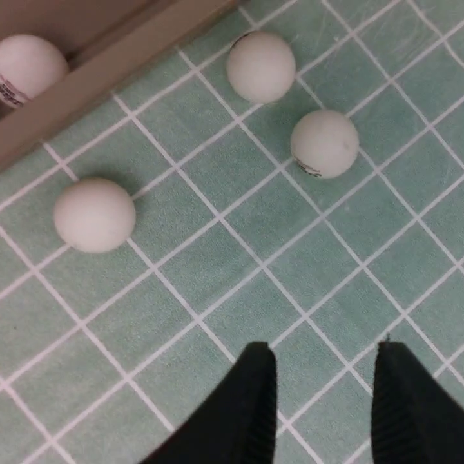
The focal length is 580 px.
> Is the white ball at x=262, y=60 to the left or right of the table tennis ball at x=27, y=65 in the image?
Right
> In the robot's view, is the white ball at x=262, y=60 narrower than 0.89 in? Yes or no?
No
